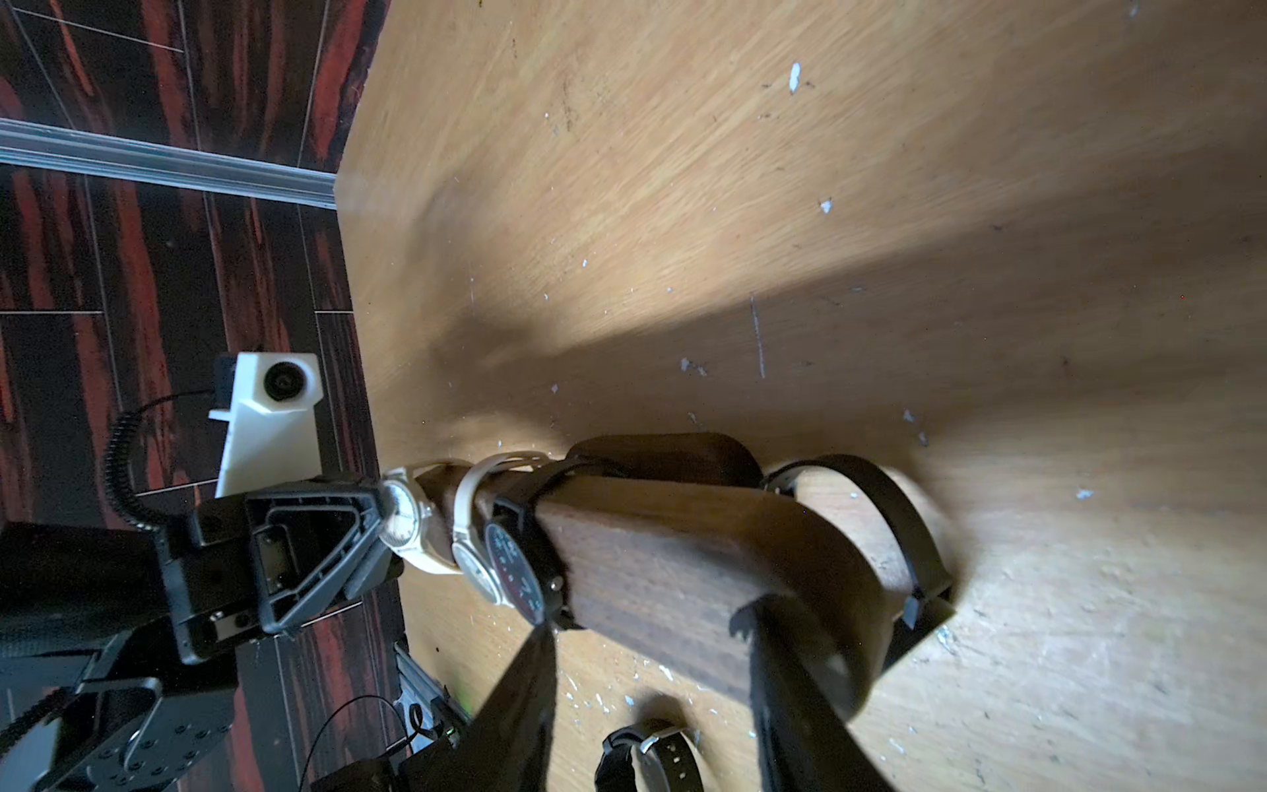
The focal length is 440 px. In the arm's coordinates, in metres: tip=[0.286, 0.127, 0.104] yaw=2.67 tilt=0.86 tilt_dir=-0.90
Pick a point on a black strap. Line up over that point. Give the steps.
Black strap: pixel (898, 521)
Where the gripper would land: (686, 617)
Error right in the picture ≈ 0.025 m
Error up in the picture ≈ 0.011 m
Picture right, in the arm's axes = (cos(yaw), sin(yaw)) = (cos(2.67), sin(2.67)) = (-0.891, 0.454)
Picture up, in the arm's axes = (-sin(yaw), cos(yaw)) = (-0.454, -0.891)
Move = error right × picture right + error up × picture up = 0.025 × (-0.891, 0.454) + 0.011 × (-0.454, -0.891) = (-0.027, 0.002) m
Goal = tip + move = (0.286, 0.127) + (-0.027, 0.002) = (0.259, 0.129) m
Length of the move = √((-0.027)² + 0.002²) = 0.027 m
Already lined up (within 0.02 m)? 0.027 ≥ 0.02, so no
